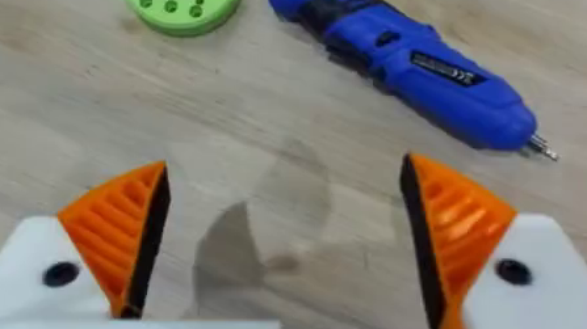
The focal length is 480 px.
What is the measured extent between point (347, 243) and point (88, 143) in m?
0.20

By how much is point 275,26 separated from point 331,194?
0.14m

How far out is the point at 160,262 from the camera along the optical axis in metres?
0.34

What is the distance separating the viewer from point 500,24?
14.76 inches

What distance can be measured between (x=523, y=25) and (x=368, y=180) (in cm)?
17.3

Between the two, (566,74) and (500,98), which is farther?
(566,74)

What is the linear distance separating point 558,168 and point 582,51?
0.10m

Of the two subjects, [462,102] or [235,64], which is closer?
[462,102]

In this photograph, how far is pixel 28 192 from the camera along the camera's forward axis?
1.133 feet

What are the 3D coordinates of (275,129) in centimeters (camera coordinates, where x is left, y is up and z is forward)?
(1.4, 2.7, 35.7)

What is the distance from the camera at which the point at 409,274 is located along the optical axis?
34.2 centimetres

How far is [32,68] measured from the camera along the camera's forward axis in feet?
1.18

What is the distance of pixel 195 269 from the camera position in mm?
339

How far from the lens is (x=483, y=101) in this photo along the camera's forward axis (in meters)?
0.32

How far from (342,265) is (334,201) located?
4.5 cm

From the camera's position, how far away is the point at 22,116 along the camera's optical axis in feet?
1.16

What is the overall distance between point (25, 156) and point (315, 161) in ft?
0.71

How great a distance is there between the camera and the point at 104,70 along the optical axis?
1.186 ft

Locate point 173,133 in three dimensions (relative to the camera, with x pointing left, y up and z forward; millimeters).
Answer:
(89, 24, 355)

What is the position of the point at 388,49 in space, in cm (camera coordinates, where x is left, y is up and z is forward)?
(-6.4, 7.9, 32.7)

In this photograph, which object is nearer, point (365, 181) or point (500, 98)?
point (500, 98)
